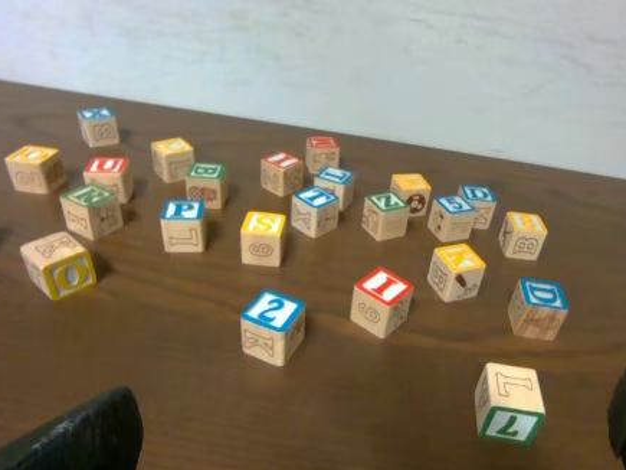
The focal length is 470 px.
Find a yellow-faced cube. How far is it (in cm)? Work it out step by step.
Location: (456, 265)
Edge pixels: (429, 272), (484, 272)
Size in pixels = 484 − 429 = 55 px
Real size ≈ 4.1 cm
Depth = focal length × real size / size in pixels = 470 × 4.1 / 55 = 35.0 cm
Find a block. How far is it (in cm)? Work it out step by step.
Location: (275, 315)
Edge pixels: (261, 359), (282, 294)
Size in pixels = √((282 − 261)² + (359 − 294)²) = 68 px
Real size ≈ 4.1 cm
Depth = focal length × real size / size in pixels = 470 × 4.1 / 68 = 28.3 cm
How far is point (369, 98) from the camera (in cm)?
57.0
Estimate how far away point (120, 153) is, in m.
0.48
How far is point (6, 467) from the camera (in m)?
0.07
